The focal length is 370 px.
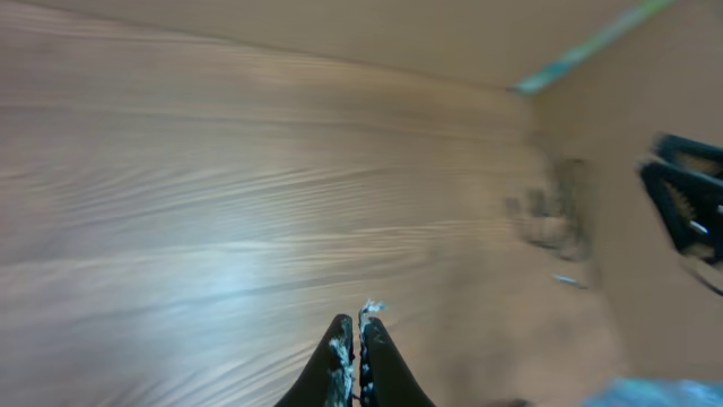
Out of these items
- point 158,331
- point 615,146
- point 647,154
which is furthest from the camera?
point 615,146

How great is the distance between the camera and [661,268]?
84.1cm

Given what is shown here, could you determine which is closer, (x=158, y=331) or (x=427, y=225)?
(x=158, y=331)

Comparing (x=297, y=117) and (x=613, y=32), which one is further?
(x=613, y=32)

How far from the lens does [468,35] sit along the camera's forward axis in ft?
2.639

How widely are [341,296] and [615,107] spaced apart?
0.831 m

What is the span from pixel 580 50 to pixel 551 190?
37.5 centimetres

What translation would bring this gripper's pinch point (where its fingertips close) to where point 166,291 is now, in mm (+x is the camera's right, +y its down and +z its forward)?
(-260, 82, 390)

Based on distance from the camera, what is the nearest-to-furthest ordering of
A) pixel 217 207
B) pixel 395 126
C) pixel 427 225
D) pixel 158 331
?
pixel 158 331 → pixel 217 207 → pixel 427 225 → pixel 395 126

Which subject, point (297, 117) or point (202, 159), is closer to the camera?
point (202, 159)

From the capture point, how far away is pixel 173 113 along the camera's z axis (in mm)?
572

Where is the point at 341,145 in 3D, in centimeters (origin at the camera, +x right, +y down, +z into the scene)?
(-4.0, -11.3, 71.1)

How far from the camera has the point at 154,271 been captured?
0.485m

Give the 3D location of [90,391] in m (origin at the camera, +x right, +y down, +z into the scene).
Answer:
(-0.310, 0.214, 0.415)

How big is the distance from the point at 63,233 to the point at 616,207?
111.1 cm

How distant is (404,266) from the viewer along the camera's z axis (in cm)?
68.5

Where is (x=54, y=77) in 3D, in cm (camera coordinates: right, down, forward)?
(-43.0, -17.7, 50.8)

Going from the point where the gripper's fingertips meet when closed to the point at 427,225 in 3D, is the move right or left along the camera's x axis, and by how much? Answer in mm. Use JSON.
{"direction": "right", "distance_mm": 133}

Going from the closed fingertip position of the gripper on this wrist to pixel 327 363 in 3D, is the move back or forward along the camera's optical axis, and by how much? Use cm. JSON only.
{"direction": "back", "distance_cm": 2.8}

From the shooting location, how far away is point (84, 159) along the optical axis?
1.609 feet

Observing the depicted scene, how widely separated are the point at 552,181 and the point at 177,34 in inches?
38.21

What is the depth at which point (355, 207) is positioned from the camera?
676 millimetres

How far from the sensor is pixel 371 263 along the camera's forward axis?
651mm

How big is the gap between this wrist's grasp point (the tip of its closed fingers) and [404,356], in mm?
577

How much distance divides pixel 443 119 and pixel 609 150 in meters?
0.438

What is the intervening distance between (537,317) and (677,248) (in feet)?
1.847

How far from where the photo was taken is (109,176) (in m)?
0.498
